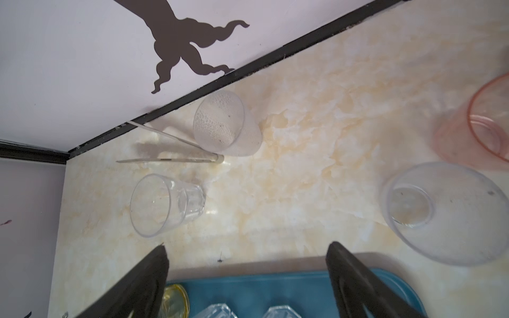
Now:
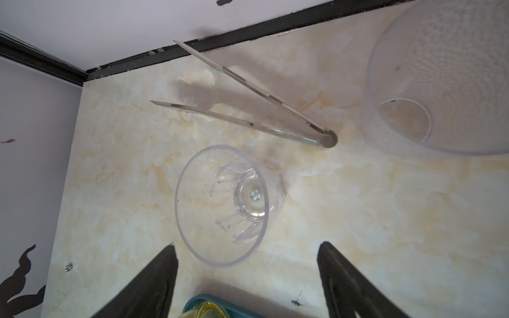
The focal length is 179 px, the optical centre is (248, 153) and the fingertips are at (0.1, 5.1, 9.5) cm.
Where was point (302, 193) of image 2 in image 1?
[213, 192]
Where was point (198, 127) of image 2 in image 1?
[151, 170]
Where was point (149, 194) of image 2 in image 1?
[124, 228]
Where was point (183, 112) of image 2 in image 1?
[141, 163]
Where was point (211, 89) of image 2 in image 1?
[157, 144]
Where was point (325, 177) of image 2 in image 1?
[222, 178]
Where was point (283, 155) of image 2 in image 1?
[201, 173]
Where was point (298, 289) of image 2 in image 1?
[219, 251]
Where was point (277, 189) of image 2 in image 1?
[198, 194]
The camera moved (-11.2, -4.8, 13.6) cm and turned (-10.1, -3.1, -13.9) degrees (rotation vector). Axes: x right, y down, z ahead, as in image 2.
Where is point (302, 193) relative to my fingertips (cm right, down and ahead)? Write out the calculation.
In image 1: (213, 192)
Lens distortion: small
Corrected for the turn = (213, 192) rotated by (10.1, 3.1, 13.9) degrees = (219, 152)
Shift in x = 219 - 302 = -83 px
Pixels from centre = 219 - 248 = -29 px
Depth = (focal length × move right - pixels from centre × move ahead) / shift = (179 × (-11.2) - (-29) × 13.6) / (-83) = (-2004.8 - (-394.4)) / (-83) = -1610.4 / (-83) = 19.4 cm
Right of the camera ≈ 5.9 cm
Down from the camera ≈ 4.0 cm
Offset = (right, down, depth) - fingertips = (5.9, 4.0, 19.4) - (0.1, 5.1, 9.5) = (5.8, -1.1, 9.9) cm
If I closed now, would that point be between the fingertips? no
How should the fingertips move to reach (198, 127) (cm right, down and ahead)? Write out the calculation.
In image 1: (151, 170)
Lens distortion: small
Corrected for the turn = (151, 170) rotated by (10.1, 3.1, 13.9) degrees = (165, 116)
Shift in x = 165 - 198 = -33 px
Pixels from centre = 165 - 248 = -83 px
Depth = (focal length × move right - pixels from centre × move ahead) / shift = (179 × (-11.2) - (-83) × 13.6) / (-33) = (-2004.8 - (-1128.8)) / (-33) = -876 / (-33) = 26.5 cm
Right of the camera = (x - centre x) × depth / focal length = (198 - 248) × 26.5 / 179 = -7.4 cm
Down from the camera = (y - centre y) × depth / focal length = (127 - 153) × 26.5 / 179 = -3.8 cm
Offset = (right, down, depth) - fingertips = (-7.4, -3.8, 26.5) - (0.1, 5.1, 9.5) = (-7.5, -8.9, 17.0) cm
If I closed now, would that point be between the fingertips? no
